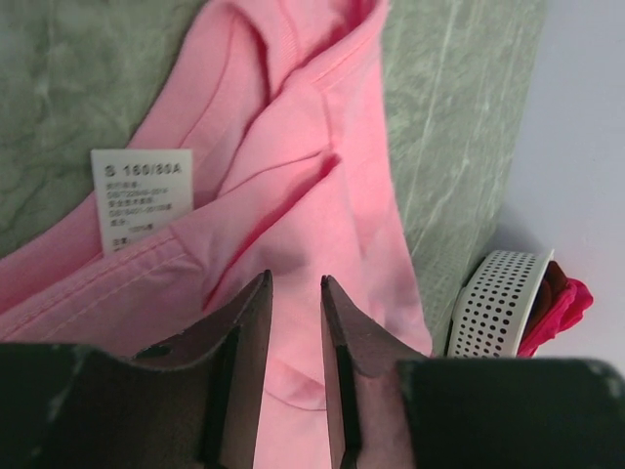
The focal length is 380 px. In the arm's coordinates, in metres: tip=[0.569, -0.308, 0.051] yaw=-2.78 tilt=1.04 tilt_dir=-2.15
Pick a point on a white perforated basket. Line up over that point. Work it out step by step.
White perforated basket: pixel (498, 298)
Spot straight below the gripper: (266, 271)
Error right in the picture ≈ 0.384 m
Error up in the picture ≈ -0.172 m
Picture right, in the arm's axes = (cos(yaw), sin(yaw)) = (cos(-2.78), sin(-2.78)) = (-0.935, -0.354)
Picture up, in the arm's axes = (-sin(yaw), cos(yaw)) = (0.354, -0.935)
Move = error right × picture right + error up × picture up = 0.384 × (-0.935, -0.354) + (-0.172) × (0.354, -0.935) = (-0.420, 0.025) m
New position = tip + move = (0.569, -0.308) + (-0.420, 0.025) = (0.149, -0.283) m
Distance to move = √((-0.420)² + 0.025²) = 0.421 m
Lined up already (within 0.02 m)? 0.421 ≥ 0.02, so no
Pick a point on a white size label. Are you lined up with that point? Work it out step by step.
White size label: pixel (144, 195)
Spot straight below the gripper: (266, 271)
Error right in the picture ≈ -0.044 m
Error up in the picture ≈ 0.040 m
Picture right, in the arm's axes = (cos(yaw), sin(yaw)) = (cos(-2.78), sin(-2.78)) = (-0.935, -0.354)
Picture up, in the arm's axes = (-sin(yaw), cos(yaw)) = (0.354, -0.935)
Move = error right × picture right + error up × picture up = -0.044 × (-0.935, -0.354) + 0.040 × (0.354, -0.935) = (0.055, -0.022) m
New position = tip + move = (0.569, -0.308) + (0.055, -0.022) = (0.624, -0.330) m
Distance to move = √(0.055² + (-0.022)²) = 0.059 m
Lined up (within 0.02 m)? 0.059 ≥ 0.02, so no
